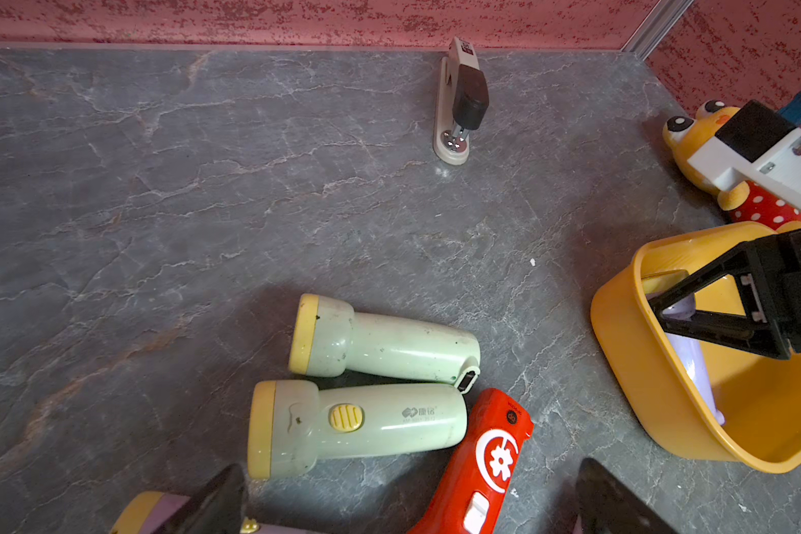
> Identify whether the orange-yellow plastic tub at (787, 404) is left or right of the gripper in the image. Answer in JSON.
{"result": "right"}
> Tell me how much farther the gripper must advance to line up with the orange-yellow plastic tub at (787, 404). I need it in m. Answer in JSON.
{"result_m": 0.15}
